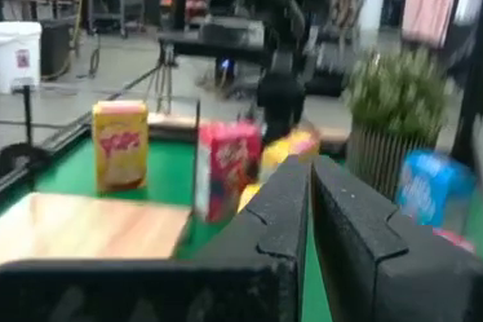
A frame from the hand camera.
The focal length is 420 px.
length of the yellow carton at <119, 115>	13 centimeters.
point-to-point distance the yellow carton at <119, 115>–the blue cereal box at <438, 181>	42 centimeters.
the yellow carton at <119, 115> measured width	7 centimeters.
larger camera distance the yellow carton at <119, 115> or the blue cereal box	The yellow carton.
